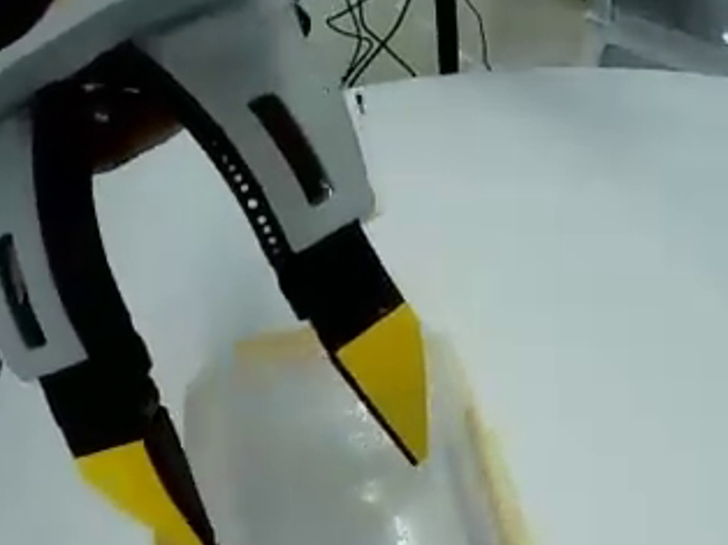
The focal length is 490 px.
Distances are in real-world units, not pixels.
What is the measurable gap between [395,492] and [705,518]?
0.532 feet

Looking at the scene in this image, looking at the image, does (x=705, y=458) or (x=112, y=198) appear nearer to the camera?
(x=705, y=458)

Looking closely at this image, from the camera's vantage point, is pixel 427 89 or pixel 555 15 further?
pixel 555 15

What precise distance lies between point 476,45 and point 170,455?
267.8 cm

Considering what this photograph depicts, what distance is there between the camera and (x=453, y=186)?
388mm

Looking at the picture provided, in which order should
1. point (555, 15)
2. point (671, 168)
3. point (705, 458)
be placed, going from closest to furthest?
point (705, 458)
point (671, 168)
point (555, 15)

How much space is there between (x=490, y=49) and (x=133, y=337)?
2.73m

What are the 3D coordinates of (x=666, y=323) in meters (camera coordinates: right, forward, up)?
(0.191, 0.265, -0.027)

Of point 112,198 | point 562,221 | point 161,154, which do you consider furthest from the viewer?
point 161,154

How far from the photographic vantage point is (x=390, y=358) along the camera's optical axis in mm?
116

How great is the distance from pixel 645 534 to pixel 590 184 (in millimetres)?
286

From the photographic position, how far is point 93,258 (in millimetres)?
106

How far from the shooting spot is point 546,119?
0.47 m

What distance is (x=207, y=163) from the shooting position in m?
0.48

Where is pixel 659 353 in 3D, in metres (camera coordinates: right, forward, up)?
(0.177, 0.251, -0.043)

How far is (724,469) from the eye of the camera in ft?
0.63

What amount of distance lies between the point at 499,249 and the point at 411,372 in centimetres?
22.9

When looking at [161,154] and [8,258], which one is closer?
[8,258]

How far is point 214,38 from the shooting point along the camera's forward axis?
9.1 centimetres

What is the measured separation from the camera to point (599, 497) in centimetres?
19.7

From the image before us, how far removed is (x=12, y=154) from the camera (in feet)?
0.28

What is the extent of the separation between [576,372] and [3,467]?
370mm

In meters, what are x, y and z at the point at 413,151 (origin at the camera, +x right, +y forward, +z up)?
(0.045, 0.437, 0.111)
